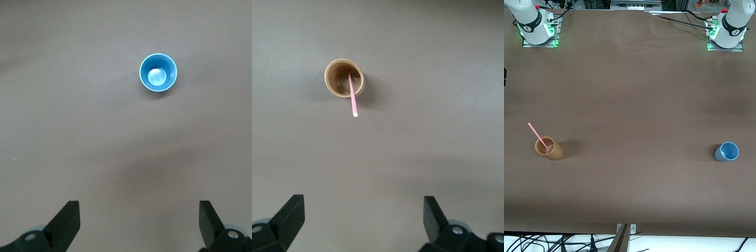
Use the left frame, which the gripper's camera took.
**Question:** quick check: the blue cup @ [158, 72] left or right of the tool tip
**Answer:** Right.

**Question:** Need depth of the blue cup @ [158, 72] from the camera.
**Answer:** 20.5 in.

